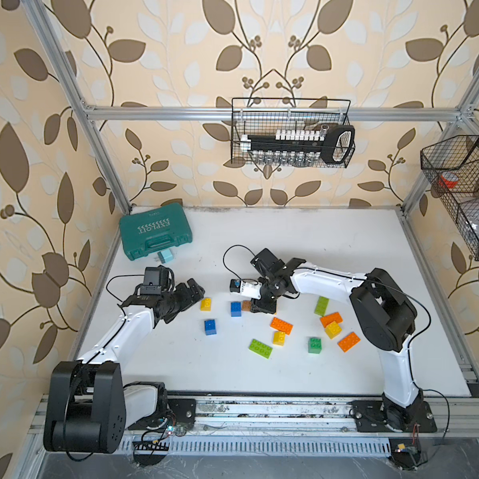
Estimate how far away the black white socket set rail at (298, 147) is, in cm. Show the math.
Real size ≈ 11.0 cm
Edge pixels: (297, 129), (300, 165)
Size in the image = sqrt((300 - 297)^2 + (165 - 129)^2) = 36 px
Focal length ≈ 290 px
Distance from the camera = focal length * real size / size in the image = 290 * 11.0 / 36 = 88.6 cm
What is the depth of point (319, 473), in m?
0.684
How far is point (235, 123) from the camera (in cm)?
95.7
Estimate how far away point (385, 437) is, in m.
0.731
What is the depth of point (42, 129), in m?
0.784
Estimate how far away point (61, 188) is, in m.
0.853
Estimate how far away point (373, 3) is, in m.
0.734
